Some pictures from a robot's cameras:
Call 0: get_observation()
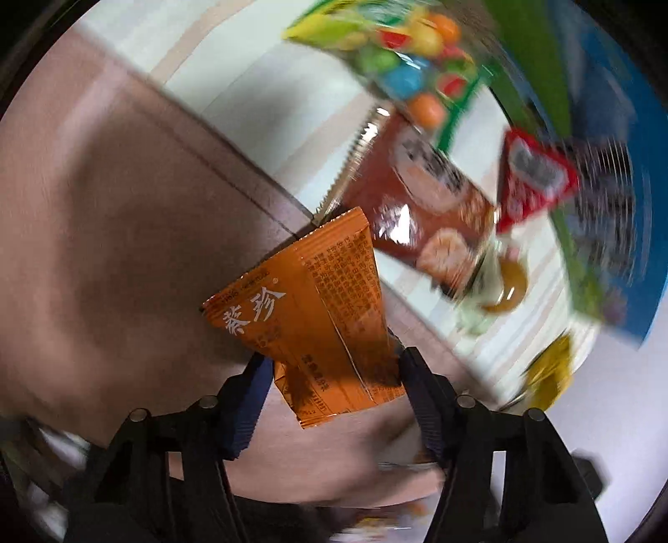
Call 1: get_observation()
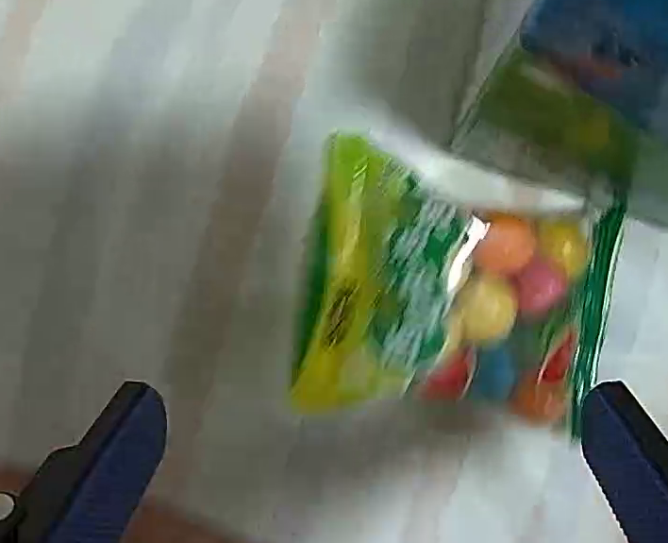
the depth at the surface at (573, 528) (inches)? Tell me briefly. About 6.4 inches from the camera.
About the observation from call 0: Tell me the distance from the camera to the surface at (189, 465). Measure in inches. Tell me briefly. Roughly 1.6 inches.
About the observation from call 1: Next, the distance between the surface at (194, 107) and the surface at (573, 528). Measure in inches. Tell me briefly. I'd say 6.8 inches.
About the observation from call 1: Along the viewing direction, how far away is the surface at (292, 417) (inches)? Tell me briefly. Somewhere near 6.2 inches.
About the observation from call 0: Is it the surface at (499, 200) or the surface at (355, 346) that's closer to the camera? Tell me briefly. The surface at (355, 346) sits closer.
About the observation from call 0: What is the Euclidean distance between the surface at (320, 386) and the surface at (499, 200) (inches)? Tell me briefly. Straight line: 5.4 inches.
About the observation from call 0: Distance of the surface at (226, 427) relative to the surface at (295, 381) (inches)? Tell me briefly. I get 1.7 inches.
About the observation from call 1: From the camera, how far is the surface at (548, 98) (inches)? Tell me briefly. It's roughly 4.0 inches from the lens.
